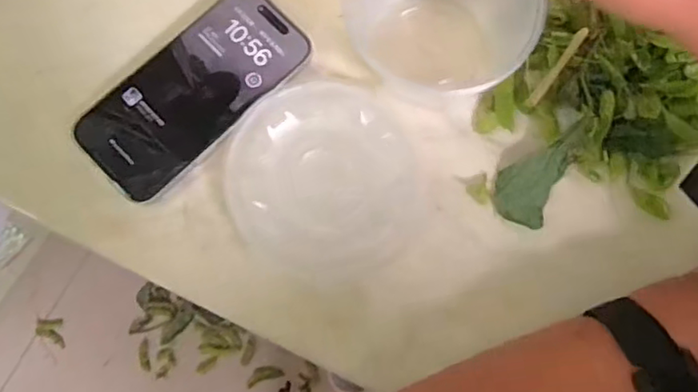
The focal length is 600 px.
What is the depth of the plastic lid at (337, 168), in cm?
36.5
